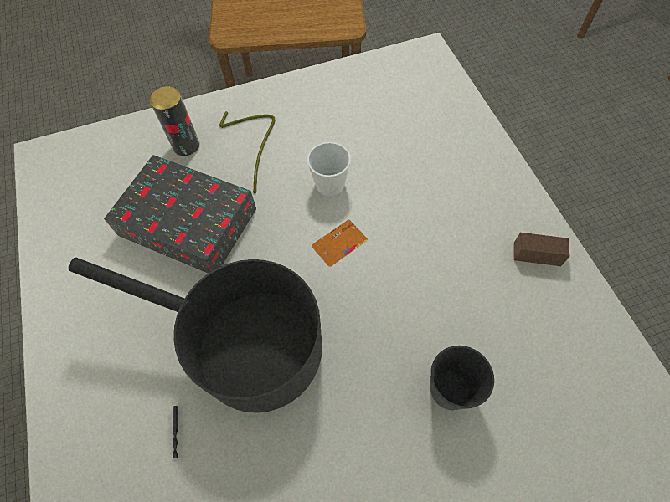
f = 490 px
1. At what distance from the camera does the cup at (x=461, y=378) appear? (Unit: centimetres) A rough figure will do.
Approximately 73 cm.
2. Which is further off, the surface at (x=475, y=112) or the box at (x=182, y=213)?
I think the surface at (x=475, y=112).
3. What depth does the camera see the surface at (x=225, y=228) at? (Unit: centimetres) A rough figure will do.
80 cm, roughly.
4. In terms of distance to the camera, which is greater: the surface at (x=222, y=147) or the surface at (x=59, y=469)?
Farther: the surface at (x=222, y=147)
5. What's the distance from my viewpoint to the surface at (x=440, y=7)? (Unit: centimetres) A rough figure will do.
Roughly 209 cm from the viewpoint.
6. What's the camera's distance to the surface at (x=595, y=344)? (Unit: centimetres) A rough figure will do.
Estimated at 76 cm.
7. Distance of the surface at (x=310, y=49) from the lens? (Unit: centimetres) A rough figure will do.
Estimated at 198 cm.
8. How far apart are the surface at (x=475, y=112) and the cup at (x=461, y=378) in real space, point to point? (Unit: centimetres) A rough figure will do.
Close to 54 cm.
